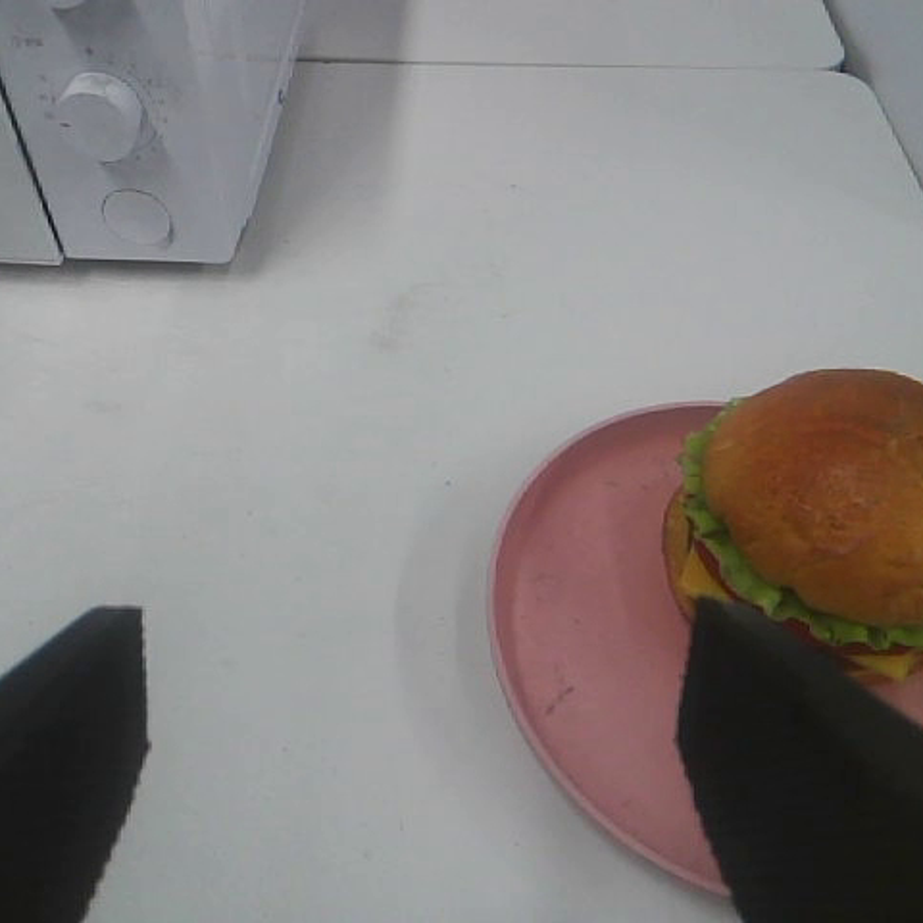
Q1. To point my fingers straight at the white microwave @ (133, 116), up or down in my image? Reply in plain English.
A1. Up, in its own frame.

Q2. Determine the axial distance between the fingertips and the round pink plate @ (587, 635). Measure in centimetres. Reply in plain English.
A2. 22.9 centimetres along the approach axis.

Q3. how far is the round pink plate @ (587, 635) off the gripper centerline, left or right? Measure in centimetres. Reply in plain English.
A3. 7.5 centimetres right to line up with the round pink plate @ (587, 635).

